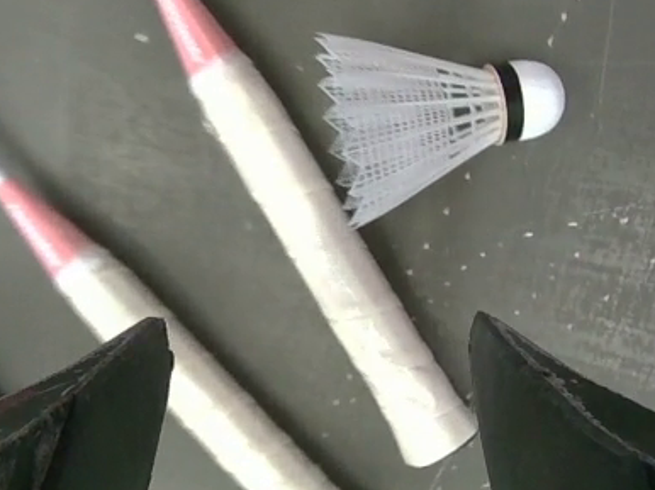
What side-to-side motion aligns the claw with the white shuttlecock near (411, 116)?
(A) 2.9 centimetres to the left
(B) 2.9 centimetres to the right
B
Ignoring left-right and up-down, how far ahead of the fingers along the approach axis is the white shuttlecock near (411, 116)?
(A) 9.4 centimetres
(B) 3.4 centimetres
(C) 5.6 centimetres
A
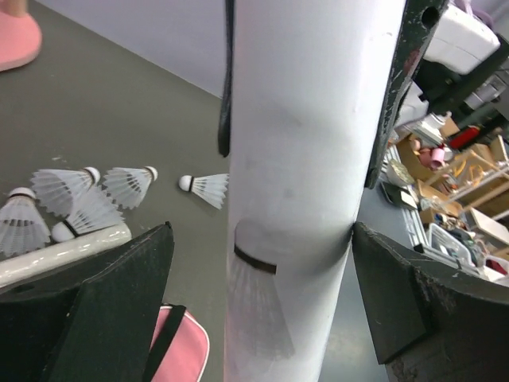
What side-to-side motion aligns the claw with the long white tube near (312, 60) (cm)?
1.7 centimetres to the right
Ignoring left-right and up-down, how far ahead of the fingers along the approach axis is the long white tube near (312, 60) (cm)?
2.1 centimetres
